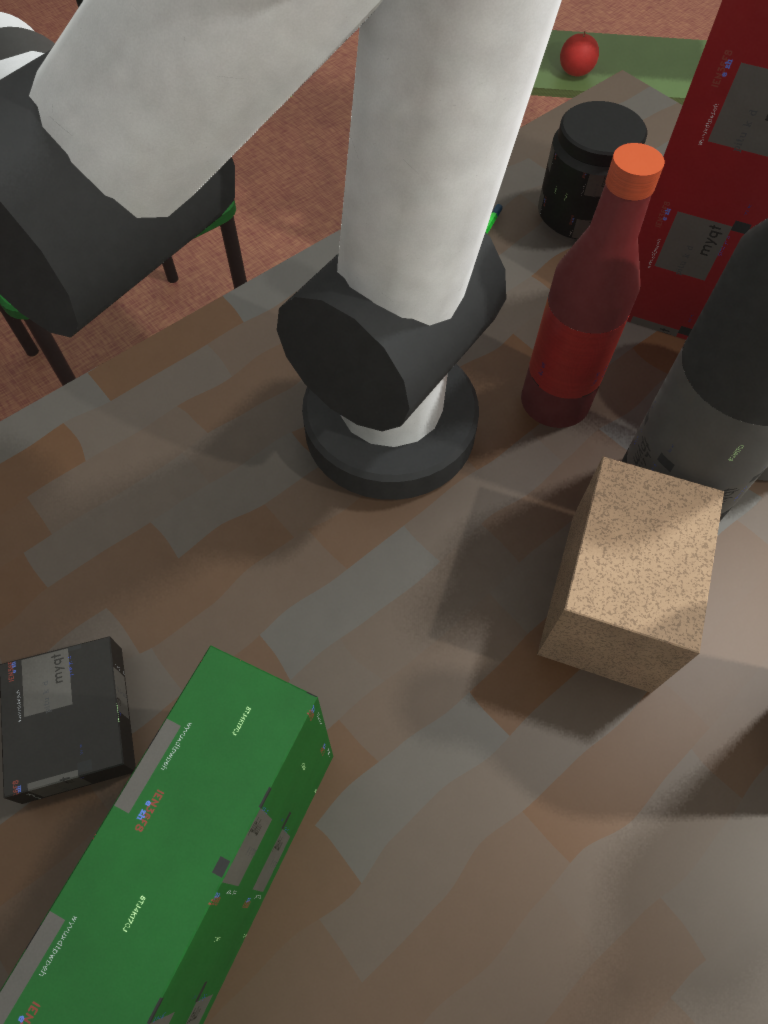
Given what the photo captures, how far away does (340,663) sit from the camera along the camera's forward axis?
20.58 inches

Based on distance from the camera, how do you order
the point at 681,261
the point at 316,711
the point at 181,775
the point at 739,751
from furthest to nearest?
the point at 681,261 → the point at 739,751 → the point at 316,711 → the point at 181,775

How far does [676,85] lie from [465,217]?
53.29 inches

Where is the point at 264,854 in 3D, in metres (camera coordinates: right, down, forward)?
(-0.064, 0.182, 0.391)

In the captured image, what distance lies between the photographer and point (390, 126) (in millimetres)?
334

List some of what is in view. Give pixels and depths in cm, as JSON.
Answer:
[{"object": "jar", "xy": [584, 162], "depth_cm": 66.3}, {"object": "bottle", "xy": [592, 295], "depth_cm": 49.8}]

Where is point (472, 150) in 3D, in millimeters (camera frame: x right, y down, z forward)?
(41, -167, 339)

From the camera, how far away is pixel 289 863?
1.510ft

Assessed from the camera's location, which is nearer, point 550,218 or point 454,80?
point 454,80

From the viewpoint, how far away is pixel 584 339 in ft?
1.736

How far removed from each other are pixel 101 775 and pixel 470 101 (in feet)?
1.427

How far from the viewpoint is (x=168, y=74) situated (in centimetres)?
29.6

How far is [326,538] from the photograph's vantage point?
22.47 inches

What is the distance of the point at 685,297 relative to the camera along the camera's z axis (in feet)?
2.084

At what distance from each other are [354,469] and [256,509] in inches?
3.42

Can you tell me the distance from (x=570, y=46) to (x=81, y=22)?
4.475 feet

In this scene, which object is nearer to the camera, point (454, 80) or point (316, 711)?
point (454, 80)

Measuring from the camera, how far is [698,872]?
460 millimetres
